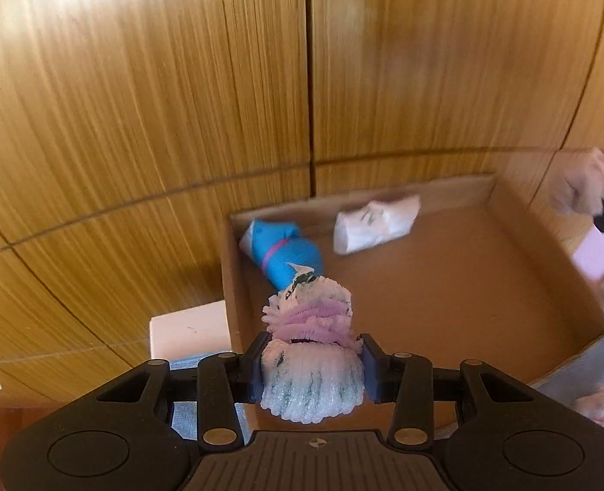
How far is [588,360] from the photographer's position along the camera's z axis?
22.1 cm

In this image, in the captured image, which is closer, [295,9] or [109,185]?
[295,9]

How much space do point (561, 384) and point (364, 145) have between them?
0.299 meters

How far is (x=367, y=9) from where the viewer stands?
0.183 meters

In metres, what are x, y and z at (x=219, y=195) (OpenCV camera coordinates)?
(-0.077, -0.046, 0.290)

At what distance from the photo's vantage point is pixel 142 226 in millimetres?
293

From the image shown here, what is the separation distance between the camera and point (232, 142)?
0.251m

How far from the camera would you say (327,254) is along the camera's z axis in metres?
0.327

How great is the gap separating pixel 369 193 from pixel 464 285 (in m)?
0.135

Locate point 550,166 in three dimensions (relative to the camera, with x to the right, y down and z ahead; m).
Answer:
(0.340, -0.116, 0.343)

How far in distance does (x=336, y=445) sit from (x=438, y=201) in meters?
0.341

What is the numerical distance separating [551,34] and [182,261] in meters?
0.464

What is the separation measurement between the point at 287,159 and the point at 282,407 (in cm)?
21.1

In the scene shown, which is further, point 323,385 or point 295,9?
point 295,9

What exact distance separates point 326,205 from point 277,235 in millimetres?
61

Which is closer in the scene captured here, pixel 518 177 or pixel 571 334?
pixel 571 334

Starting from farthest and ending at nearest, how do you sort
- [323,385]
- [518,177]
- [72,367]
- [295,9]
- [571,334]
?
1. [72,367]
2. [518,177]
3. [571,334]
4. [295,9]
5. [323,385]

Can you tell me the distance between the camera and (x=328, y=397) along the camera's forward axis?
11.6cm

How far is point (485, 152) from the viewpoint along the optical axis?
0.308 metres

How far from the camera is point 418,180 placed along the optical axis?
326 mm

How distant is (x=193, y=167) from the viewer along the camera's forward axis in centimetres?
26.1

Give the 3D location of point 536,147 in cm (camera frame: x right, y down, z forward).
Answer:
(28.8, -12.7, 31.2)

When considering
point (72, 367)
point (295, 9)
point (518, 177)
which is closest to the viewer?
point (295, 9)
